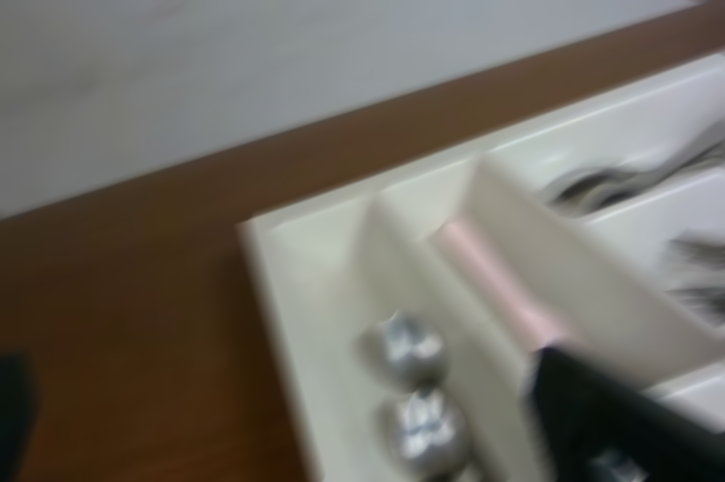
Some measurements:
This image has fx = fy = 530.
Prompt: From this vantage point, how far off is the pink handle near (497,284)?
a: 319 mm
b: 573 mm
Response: a

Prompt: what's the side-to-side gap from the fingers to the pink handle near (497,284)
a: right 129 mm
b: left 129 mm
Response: a

